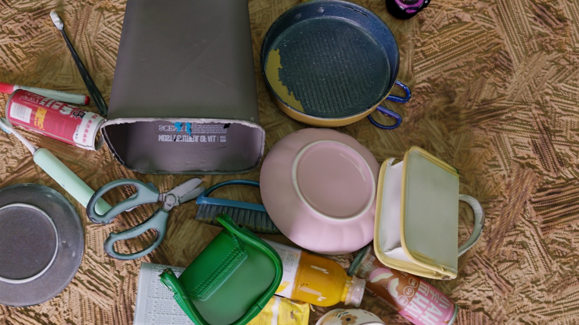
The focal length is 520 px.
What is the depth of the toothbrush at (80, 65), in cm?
77.4
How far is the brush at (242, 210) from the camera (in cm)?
73.0
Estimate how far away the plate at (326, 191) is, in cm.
71.4
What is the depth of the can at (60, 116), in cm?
74.2
